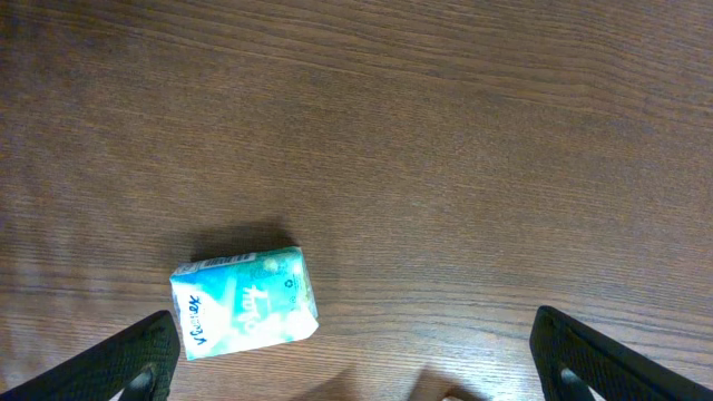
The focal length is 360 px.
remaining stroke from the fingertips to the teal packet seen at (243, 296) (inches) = 3
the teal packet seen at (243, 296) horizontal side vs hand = left
